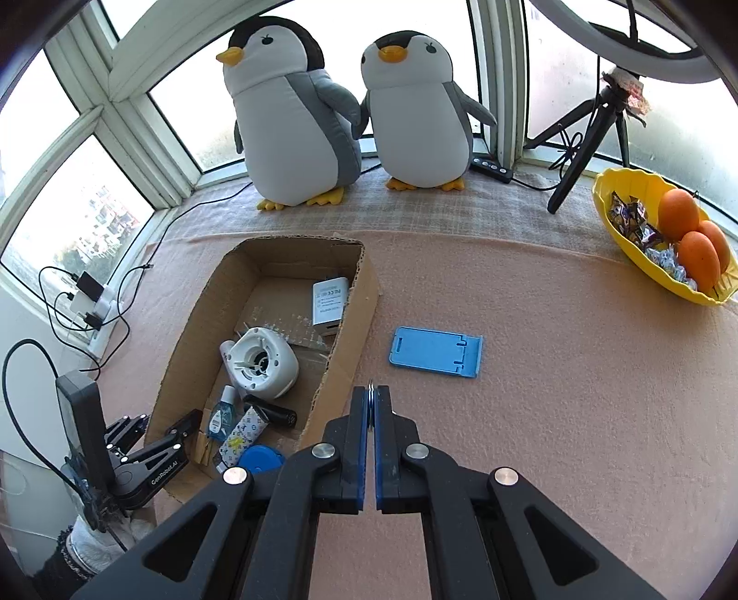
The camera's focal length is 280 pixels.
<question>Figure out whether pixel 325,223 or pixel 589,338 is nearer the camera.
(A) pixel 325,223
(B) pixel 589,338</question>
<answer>(B)</answer>
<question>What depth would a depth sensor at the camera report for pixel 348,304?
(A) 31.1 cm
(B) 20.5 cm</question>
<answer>(B)</answer>
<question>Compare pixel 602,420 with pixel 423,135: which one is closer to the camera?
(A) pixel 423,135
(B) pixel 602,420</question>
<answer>(B)</answer>
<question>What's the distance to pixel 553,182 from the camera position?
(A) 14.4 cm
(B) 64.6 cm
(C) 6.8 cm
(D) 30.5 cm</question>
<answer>(D)</answer>
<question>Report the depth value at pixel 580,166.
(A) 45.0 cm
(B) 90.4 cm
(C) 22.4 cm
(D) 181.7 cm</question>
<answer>(C)</answer>
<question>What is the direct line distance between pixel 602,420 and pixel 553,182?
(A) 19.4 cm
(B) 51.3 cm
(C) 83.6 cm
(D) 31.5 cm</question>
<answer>(D)</answer>
